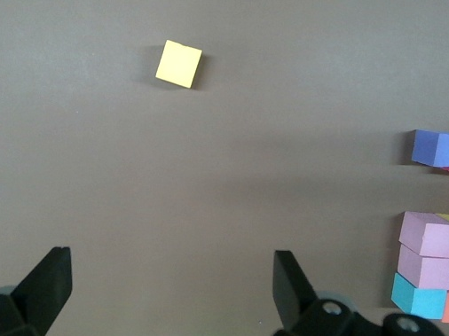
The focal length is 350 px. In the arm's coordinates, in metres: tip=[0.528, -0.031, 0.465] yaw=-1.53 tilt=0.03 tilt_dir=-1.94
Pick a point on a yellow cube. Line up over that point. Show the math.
Yellow cube: at (180, 59)
Going straight down, the gripper lands at: (183, 147)
Offset right in the picture ≈ 0.000 m
Offset up in the picture ≈ 0.149 m
Picture right, in the arm's axes = (cos(yaw), sin(yaw)) = (cos(-1.53), sin(-1.53)) = (0.041, -0.999)
Picture up, in the arm's axes = (-sin(yaw), cos(yaw)) = (0.999, 0.041)
Move = offset right * picture right + offset up * picture up = 0.000 * (0.041, -0.999) + 0.149 * (0.999, 0.041) = (0.149, 0.006) m
New position = tip + move = (0.528, -0.031) + (0.149, 0.006) = (0.677, -0.025) m
Length of the move = sqrt(0.149^2 + 0.006^2) = 0.149 m
Lined up before moving (within 0.02 m)? 0.149 >= 0.02, so no
